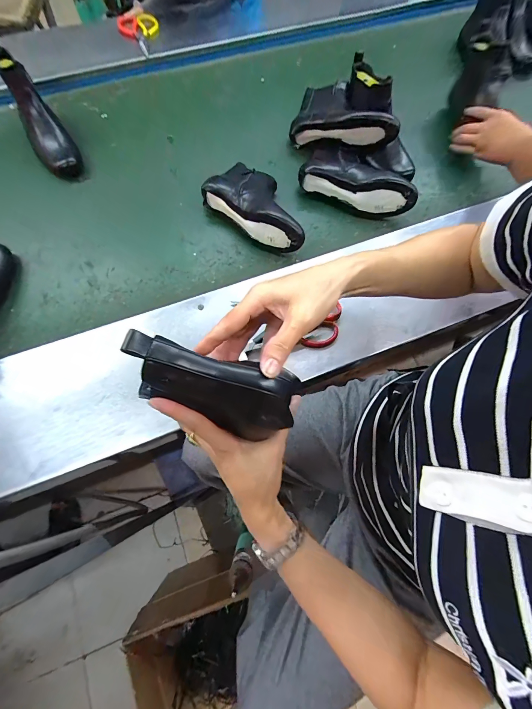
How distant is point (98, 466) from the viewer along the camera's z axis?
0.493 metres

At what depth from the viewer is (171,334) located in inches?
21.05

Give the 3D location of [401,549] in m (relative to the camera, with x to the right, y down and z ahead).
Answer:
(0.173, 0.248, 0.370)

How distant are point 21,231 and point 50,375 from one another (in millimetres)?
368

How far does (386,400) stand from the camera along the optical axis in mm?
426

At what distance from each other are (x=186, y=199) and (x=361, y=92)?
467mm

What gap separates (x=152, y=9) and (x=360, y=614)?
5.351ft

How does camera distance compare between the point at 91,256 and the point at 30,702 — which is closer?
the point at 91,256

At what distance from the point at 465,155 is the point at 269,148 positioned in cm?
67.8

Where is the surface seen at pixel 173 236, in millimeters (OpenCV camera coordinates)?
(-204, -260, 637)

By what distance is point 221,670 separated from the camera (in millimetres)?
810

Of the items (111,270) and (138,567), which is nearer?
(111,270)

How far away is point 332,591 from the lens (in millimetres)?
273

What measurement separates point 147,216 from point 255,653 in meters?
0.823

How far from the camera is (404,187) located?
0.606 m

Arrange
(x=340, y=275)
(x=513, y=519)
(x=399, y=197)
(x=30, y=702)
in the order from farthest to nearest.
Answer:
(x=30, y=702)
(x=399, y=197)
(x=340, y=275)
(x=513, y=519)

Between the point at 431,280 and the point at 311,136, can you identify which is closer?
the point at 431,280

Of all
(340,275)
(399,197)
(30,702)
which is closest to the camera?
(340,275)

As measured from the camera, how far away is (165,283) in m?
0.601

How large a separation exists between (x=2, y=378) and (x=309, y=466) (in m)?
0.558

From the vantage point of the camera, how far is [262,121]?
100.9cm

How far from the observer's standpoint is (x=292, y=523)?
0.291 meters

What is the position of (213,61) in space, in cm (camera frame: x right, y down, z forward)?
(-15.3, -85.8, 85.0)
